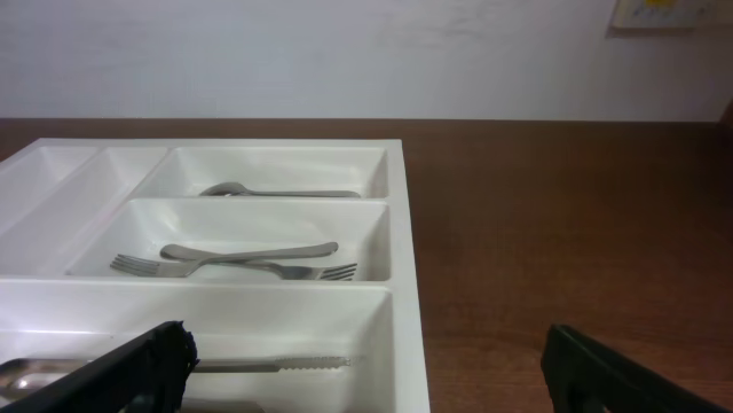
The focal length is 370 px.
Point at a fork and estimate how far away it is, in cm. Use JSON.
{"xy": [141, 267], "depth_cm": 32.9}
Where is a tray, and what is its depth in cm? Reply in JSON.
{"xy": [103, 201], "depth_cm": 40.3}
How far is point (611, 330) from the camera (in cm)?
28.3
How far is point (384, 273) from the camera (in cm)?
28.7
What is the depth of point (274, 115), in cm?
61.5
